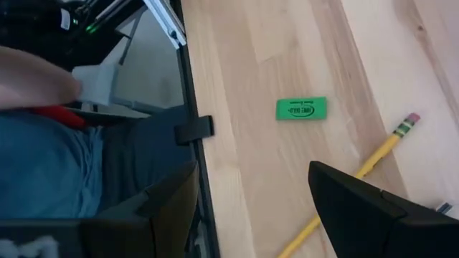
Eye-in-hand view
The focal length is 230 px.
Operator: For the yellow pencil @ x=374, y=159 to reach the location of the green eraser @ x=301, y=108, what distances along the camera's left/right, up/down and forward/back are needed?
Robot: left by 48 mm, up by 44 mm, forward by 33 mm
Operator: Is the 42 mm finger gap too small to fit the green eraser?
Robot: no
